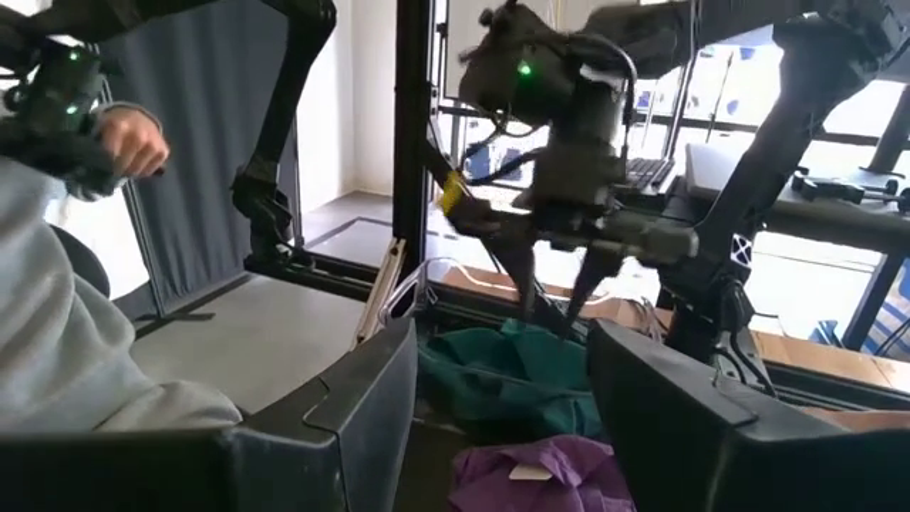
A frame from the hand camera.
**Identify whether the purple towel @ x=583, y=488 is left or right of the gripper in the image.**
Right.

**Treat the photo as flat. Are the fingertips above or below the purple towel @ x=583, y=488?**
Above.

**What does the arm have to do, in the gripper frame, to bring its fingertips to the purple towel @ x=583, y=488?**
7.9 cm to the right / 22.8 cm down / 16.5 cm forward.

